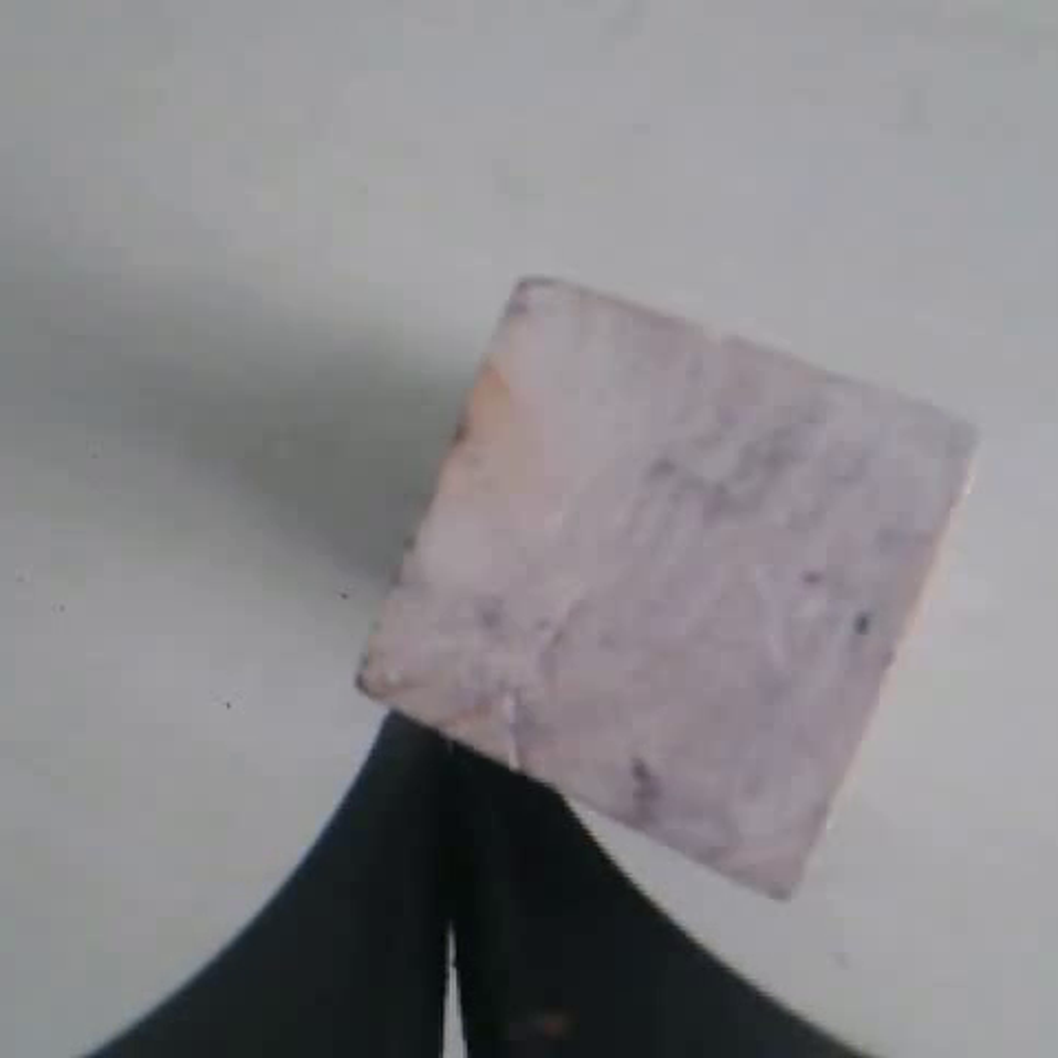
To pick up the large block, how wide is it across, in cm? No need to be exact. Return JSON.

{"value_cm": 4}

